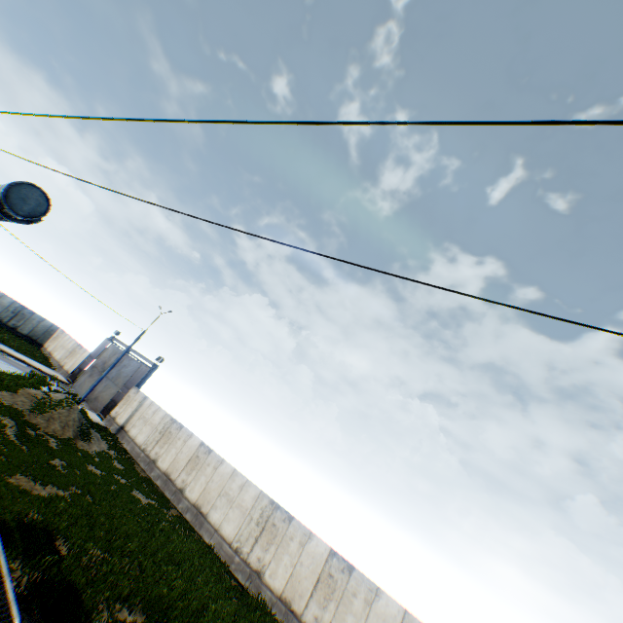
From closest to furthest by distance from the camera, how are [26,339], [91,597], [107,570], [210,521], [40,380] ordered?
1. [91,597]
2. [107,570]
3. [210,521]
4. [40,380]
5. [26,339]

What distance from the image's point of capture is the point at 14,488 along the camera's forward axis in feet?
36.3

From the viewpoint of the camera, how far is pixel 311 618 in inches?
526

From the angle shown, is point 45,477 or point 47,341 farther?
point 47,341

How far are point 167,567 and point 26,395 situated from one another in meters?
13.2

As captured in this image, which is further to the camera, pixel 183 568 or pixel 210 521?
pixel 210 521

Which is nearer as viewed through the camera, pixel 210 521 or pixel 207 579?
pixel 207 579

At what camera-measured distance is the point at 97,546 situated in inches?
413

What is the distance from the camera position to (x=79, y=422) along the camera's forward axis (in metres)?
19.7

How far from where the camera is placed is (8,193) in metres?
6.57

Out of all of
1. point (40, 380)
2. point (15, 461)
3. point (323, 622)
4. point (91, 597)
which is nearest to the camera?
point (91, 597)

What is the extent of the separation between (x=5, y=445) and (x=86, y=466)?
14.5 feet

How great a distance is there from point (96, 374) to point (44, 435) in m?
17.1

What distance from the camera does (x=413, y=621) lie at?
1213cm

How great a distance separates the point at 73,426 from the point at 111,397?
1037 cm

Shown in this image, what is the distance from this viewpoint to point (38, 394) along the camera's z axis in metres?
19.1

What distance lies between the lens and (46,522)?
10484 millimetres

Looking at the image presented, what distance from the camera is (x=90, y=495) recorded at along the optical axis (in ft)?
46.0

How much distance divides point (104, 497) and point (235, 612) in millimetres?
7778

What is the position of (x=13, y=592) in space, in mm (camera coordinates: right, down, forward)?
(-4426, 4166, 4621)

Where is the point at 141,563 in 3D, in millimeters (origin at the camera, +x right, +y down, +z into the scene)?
(-6297, 9328, 11547)

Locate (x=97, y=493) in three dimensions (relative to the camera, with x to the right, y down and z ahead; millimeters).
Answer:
(-9667, 8214, 14094)

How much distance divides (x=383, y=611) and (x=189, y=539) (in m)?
9.42
